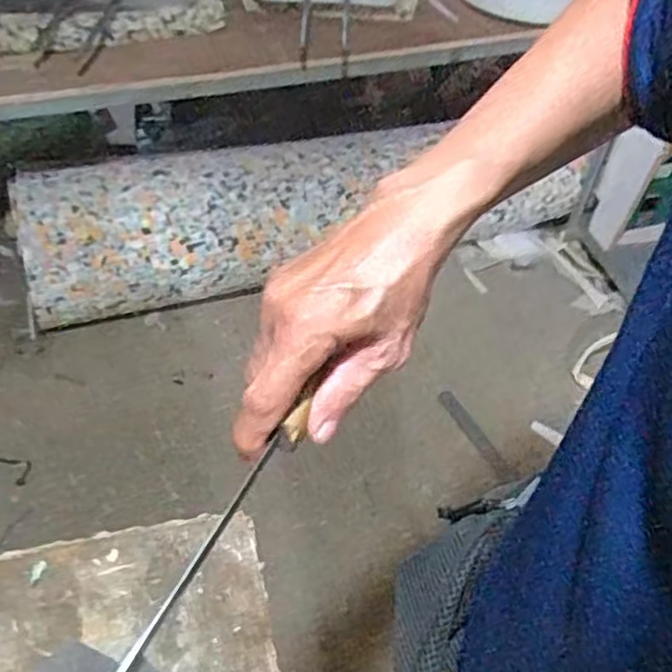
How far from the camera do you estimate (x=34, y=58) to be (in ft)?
4.584

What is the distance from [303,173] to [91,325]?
680 mm

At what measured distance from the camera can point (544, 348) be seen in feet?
5.940

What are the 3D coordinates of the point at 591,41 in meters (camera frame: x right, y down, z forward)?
(0.134, -0.153, 0.388)

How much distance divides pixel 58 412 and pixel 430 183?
1.456 metres

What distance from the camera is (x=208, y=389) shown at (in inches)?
65.90

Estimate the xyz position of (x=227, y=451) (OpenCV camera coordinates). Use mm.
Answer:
(-253, 274, 1552)

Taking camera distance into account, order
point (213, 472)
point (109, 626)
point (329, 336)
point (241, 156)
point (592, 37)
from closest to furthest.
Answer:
point (329, 336) → point (592, 37) → point (109, 626) → point (213, 472) → point (241, 156)

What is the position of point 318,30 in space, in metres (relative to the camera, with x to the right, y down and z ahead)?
(-0.042, -0.640, 1.543)

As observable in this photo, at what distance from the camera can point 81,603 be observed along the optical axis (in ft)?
1.950

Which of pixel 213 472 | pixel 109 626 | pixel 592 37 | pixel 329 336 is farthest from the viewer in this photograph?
pixel 213 472

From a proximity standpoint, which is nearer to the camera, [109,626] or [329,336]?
[329,336]

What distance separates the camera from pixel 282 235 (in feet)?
5.749

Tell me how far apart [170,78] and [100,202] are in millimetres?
401

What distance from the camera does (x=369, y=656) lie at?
126.6 centimetres

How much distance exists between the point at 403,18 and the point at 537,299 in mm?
812

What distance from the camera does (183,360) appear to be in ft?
5.641

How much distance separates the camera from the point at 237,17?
152.3cm

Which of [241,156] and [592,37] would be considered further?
[241,156]

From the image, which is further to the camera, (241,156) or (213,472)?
(241,156)

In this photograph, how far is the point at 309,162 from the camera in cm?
184.2

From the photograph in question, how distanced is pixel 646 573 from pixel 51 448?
1.446 meters

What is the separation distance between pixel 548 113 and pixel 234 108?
6.249 ft
